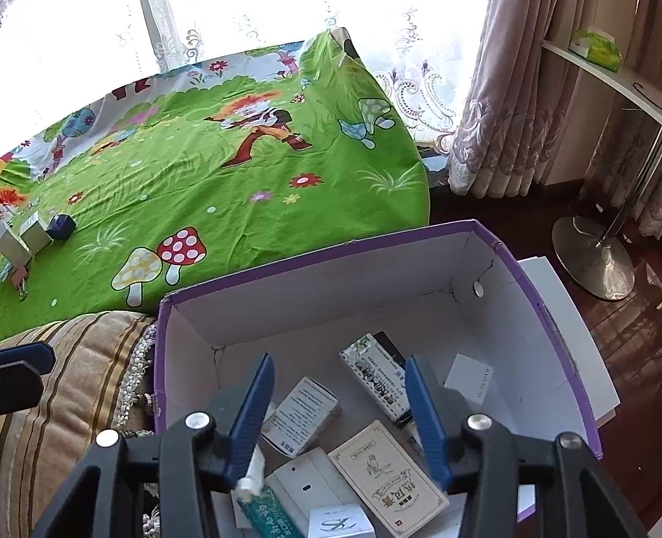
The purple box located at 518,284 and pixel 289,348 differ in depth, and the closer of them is the purple box located at 518,284.
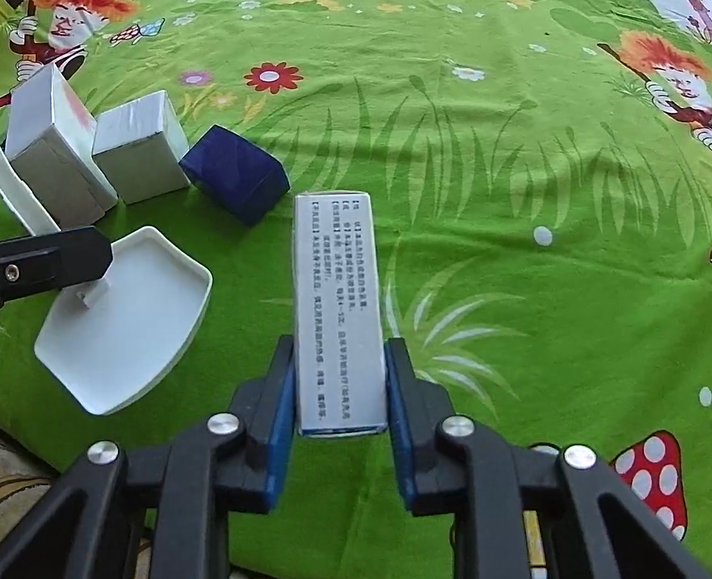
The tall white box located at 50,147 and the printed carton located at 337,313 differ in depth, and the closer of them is the printed carton.
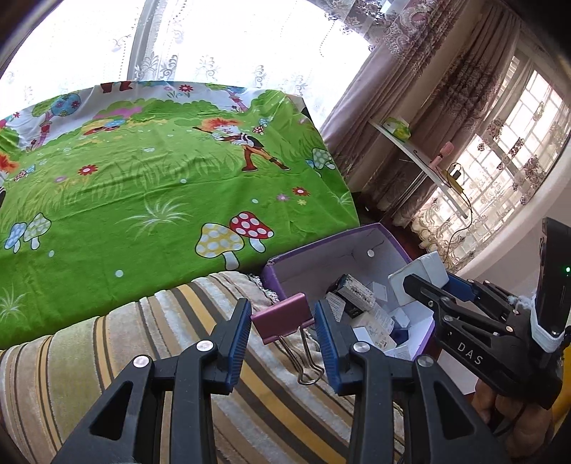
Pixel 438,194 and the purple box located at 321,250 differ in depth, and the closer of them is the purple box located at 321,250.
